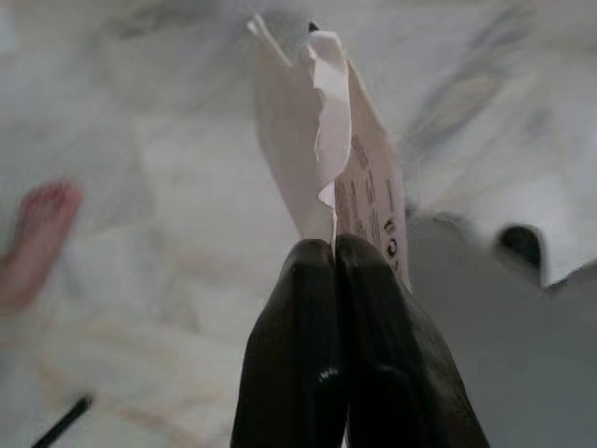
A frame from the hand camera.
> The spot at pixel 32,317 — depth in cm? Spell it out.
Eighty centimetres
> Please tell me whether the spot at pixel 64,321 or the spot at pixel 135,197 is farther from the camera.
The spot at pixel 64,321
> Give the range difference of the spot at pixel 20,307 relative to the spot at pixel 498,86. Measure in cm. Spell it out.
Eighteen centimetres
> please estimate depth for the spot at pixel 317,121
Measure in cm. Spell it out.
Eleven centimetres
> What is the depth value of the spot at pixel 536,130 in cm? Spell it out.
Sixty centimetres
> What is the direct line distance between the spot at pixel 64,321 and the spot at pixel 498,86 in cm? Spell it out.
Ninety-three centimetres
